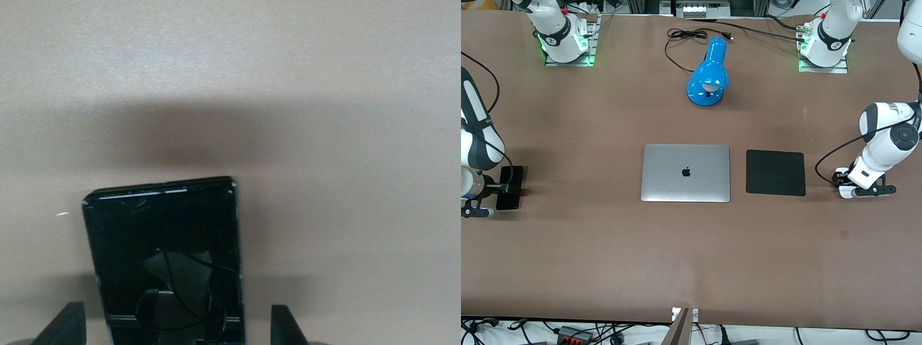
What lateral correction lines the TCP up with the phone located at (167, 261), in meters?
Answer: left 0.005 m
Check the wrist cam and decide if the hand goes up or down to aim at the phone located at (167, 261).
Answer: up
